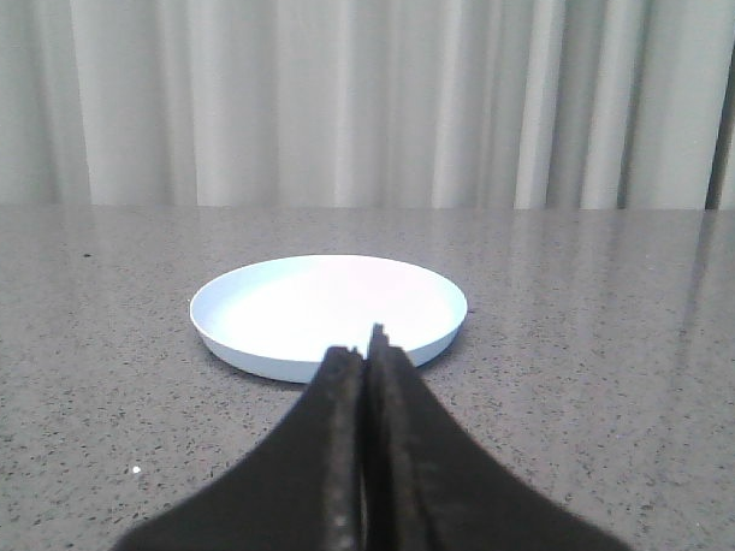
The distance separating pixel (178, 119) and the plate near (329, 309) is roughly 41.3 centimetres.
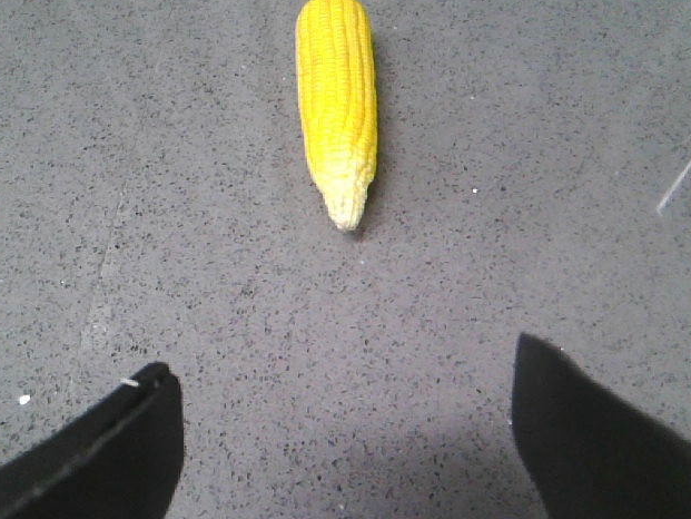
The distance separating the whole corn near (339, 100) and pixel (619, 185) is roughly 18.1 centimetres.
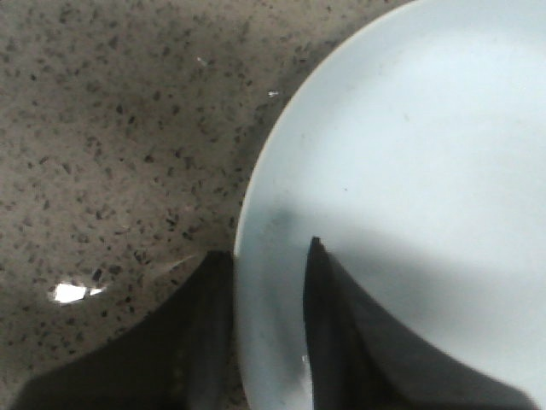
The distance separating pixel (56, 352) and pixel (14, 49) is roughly 9.3 centimetres.
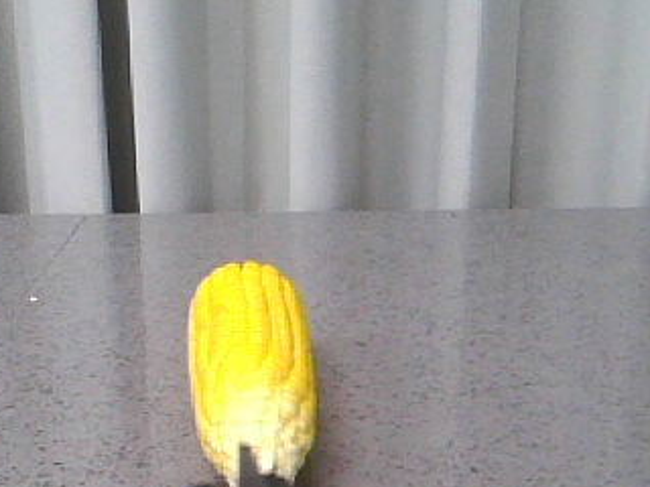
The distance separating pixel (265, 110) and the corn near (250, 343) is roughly 39.4 centimetres.
